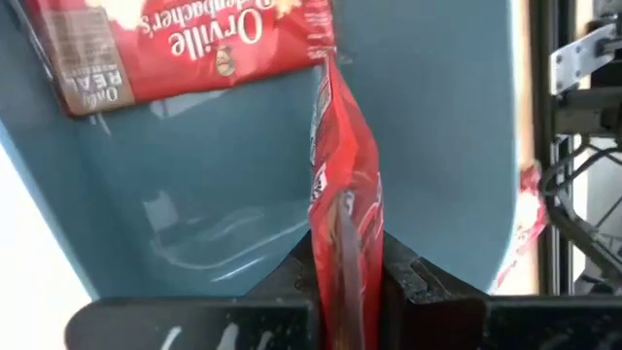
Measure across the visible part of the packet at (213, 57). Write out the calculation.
Physical span ~ 13.7 cm
Edges: (47, 57), (322, 57)
Span in pixels = 322 - 47 = 275 px
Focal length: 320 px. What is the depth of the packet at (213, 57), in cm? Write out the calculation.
Depth = focal length * physical span / span in pixels = 320 * 13.7 / 275 = 15.9 cm
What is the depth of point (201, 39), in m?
0.16
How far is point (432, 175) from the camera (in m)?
0.18
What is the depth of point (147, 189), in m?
0.17
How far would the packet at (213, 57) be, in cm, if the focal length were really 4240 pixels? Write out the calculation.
Depth = focal length * physical span / span in pixels = 4240 * 13.7 / 275 = 211.2 cm
